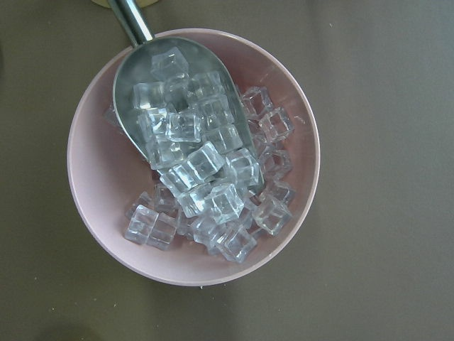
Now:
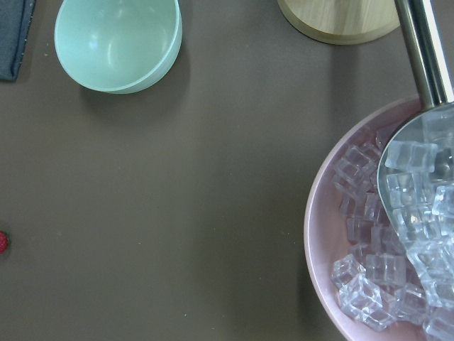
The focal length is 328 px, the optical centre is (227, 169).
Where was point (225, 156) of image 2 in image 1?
[46, 128]
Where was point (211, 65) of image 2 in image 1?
[19, 44]
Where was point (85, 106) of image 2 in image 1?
out of view
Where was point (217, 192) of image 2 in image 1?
[44, 163]
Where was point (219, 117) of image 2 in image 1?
[35, 93]
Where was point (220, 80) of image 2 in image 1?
[30, 58]
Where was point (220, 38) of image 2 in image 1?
[24, 17]
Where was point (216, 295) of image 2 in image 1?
[58, 255]
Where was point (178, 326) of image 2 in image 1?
[31, 290]
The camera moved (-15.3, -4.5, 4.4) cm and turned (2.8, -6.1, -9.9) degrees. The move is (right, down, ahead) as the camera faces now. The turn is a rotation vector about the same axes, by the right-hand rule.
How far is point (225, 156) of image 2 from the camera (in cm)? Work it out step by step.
In image 1: (46, 128)
Lens distortion: small
With the camera's turn undone = (46, 128) rotated by (-2.8, 6.1, 9.9) degrees = (98, 120)
Shift in x = 98 - 225 = -127 px
Pixels from centre = 98 - 227 = -129 px
Depth = (focal length * move right - pixels from centre * move ahead) / shift = (328 * (-15.3) - (-129) * 4.4) / (-127) = (-5018.4 - (-567.6)) / (-127) = -4450.8 / (-127) = 35.0 cm
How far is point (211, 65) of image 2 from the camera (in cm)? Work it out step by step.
In image 1: (19, 44)
Lens distortion: small
With the camera's turn undone = (19, 44) rotated by (-2.8, 6.1, 9.9) degrees = (89, 40)
Shift in x = 89 - 211 = -122 px
Pixels from centre = 89 - 227 = -138 px
Depth = (focal length * move right - pixels from centre * move ahead) / shift = (328 * (-15.3) - (-138) * 4.4) / (-122) = (-5018.4 - (-607.2)) / (-122) = -4411.2 / (-122) = 36.2 cm
